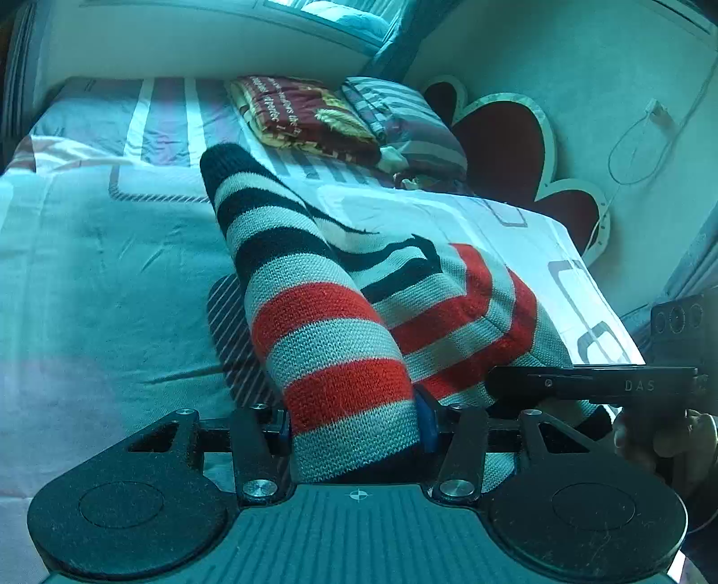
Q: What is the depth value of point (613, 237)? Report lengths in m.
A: 1.14
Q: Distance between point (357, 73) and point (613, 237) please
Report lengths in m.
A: 1.56
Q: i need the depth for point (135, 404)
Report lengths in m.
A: 0.15
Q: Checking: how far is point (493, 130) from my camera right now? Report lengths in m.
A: 1.45
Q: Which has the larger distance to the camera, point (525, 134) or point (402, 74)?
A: point (402, 74)
